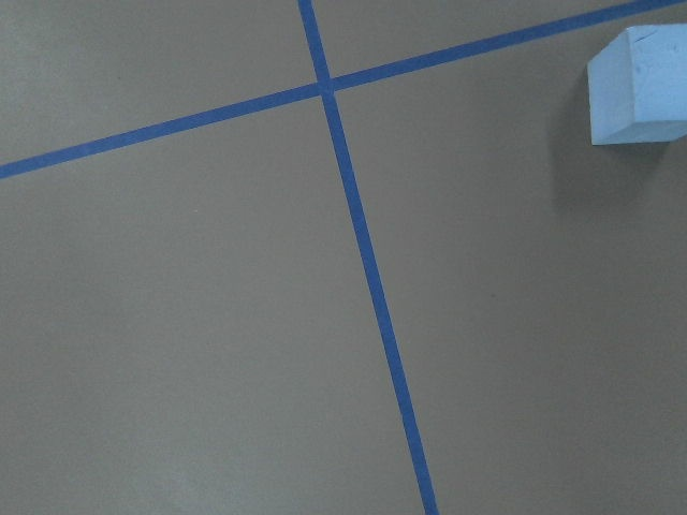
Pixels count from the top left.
How much distance separates the camera from pixel <623, 264> in cm? Leave out the unit.
37
What's the distance to pixel <115, 37> from the camera position in cm? Leave out the unit.
38
How far away does pixel <616, 481> sit from the point where this was shot in cm? Leave out the unit.
38
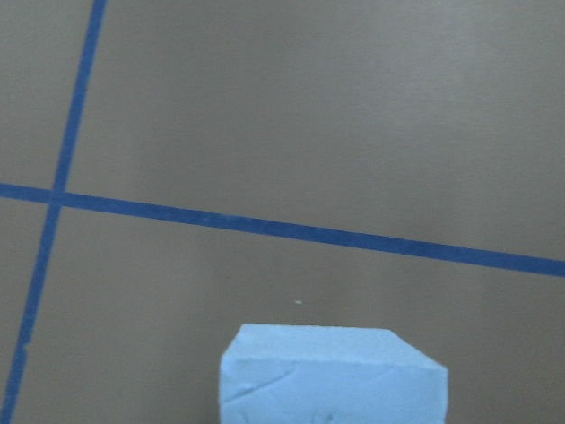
How much distance separates the camera from pixel <399, 277> in cm? Leave out the unit.
26
What's the distance to pixel <539, 78> from the camera position in cm? Leave out the unit.
27
How far away does pixel <455, 184> sit from the point where this was shot in cm? Leave out the unit.
27
